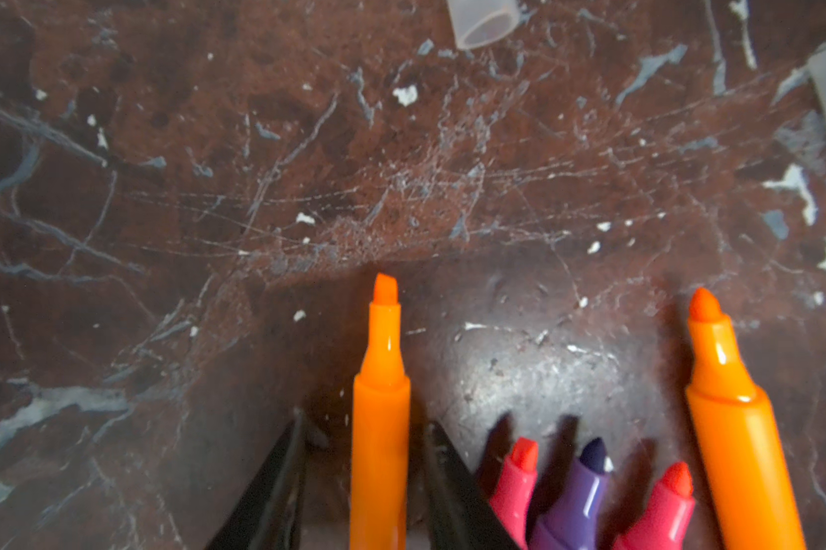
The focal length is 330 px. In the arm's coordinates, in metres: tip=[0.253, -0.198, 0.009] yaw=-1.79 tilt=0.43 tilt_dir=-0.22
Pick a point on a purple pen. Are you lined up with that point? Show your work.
Purple pen: pixel (565, 528)
Going straight down, the gripper lands at: (363, 439)
Error right in the image ~ 0.053 m
Error up in the image ~ -0.019 m
Image right, in the arm's axes = (cos(yaw), sin(yaw)) = (cos(-1.79), sin(-1.79)) = (-0.217, -0.976)
Image up, in the arm's axes = (-sin(yaw), cos(yaw)) = (0.976, -0.217)
Move = error right * image right + error up * image up = 0.053 * (-0.217, -0.976) + (-0.019) * (0.976, -0.217) = (-0.030, -0.048) m
New position = tip + move = (0.253, -0.198) + (-0.030, -0.048) = (0.223, -0.246) m
Distance to move = sqrt((-0.030)**2 + (-0.048)**2) = 0.057 m
Lined up (within 0.02 m)? 0.057 >= 0.02, so no
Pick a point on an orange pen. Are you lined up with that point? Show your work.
Orange pen: pixel (383, 385)
Going straight down, the gripper lands at: (363, 439)
Error right in the image ~ 0.005 m
Error up in the image ~ 0.019 m
Image right, in the arm's axes = (cos(yaw), sin(yaw)) = (cos(-1.79), sin(-1.79)) = (-0.217, -0.976)
Image up, in the arm's axes = (-sin(yaw), cos(yaw)) = (0.976, -0.217)
Move = error right * image right + error up * image up = 0.005 * (-0.217, -0.976) + 0.019 * (0.976, -0.217) = (0.017, -0.009) m
New position = tip + move = (0.253, -0.198) + (0.017, -0.009) = (0.270, -0.207) m
Distance to move = sqrt(0.017**2 + (-0.009)**2) = 0.019 m
Lined up (within 0.02 m)? 0.019 < 0.02, so yes
